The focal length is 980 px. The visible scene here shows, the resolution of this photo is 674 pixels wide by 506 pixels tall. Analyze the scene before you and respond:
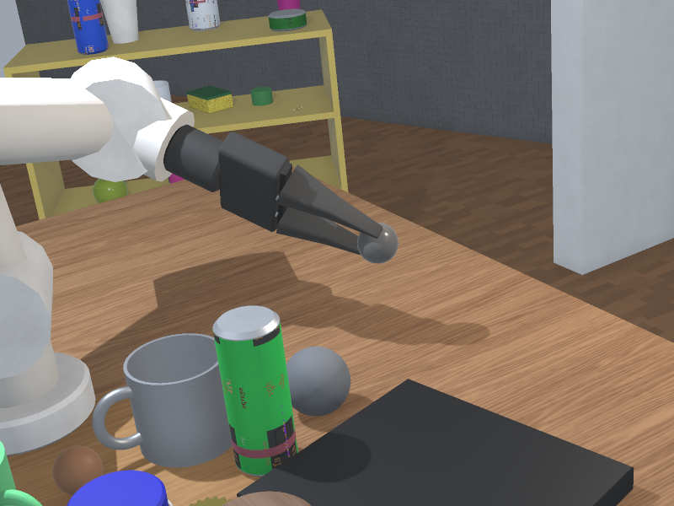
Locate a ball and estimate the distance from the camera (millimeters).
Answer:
[318, 380], 839 millimeters

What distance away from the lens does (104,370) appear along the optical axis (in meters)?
0.99

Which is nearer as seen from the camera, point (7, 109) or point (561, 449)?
point (561, 449)

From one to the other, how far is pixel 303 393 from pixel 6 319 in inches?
10.20

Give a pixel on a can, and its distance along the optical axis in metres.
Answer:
(255, 388), 0.759 metres

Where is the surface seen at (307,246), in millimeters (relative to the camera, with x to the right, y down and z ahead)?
(-37, -8, 1230)

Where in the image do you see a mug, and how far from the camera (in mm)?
(172, 408), 797 mm

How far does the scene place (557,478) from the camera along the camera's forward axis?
72.4 cm

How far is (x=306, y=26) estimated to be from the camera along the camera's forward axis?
221.8cm

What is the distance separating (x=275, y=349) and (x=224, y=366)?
0.04 meters

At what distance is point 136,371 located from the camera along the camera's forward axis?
84.8 centimetres

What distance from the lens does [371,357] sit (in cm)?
96.1

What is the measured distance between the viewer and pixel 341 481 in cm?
74.7

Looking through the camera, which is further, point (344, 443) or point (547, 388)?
point (547, 388)

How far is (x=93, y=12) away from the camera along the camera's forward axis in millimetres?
2134

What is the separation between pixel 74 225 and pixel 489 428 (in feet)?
2.60

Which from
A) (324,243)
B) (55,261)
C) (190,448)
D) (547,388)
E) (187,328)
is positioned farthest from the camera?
(55,261)

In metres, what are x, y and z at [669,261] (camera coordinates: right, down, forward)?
(0.906, 0.024, 2.659)

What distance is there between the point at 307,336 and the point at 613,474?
1.255ft

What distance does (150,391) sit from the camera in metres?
0.79
